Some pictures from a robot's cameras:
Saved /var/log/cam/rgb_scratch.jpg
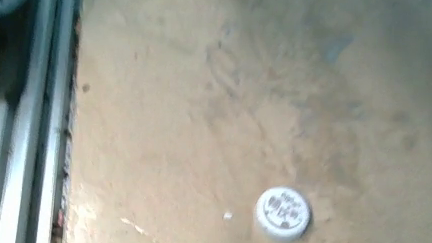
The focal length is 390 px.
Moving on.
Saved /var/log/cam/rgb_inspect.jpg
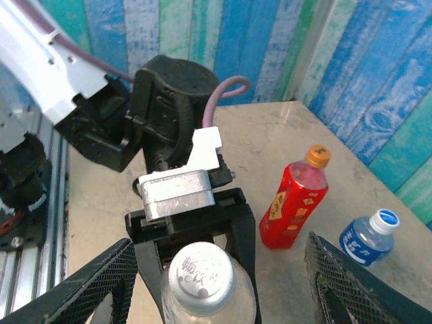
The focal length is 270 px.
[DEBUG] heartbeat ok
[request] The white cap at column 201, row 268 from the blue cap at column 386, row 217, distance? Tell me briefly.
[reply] The distance is about 0.348 metres.
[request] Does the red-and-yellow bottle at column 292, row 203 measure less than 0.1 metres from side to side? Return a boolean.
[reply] True
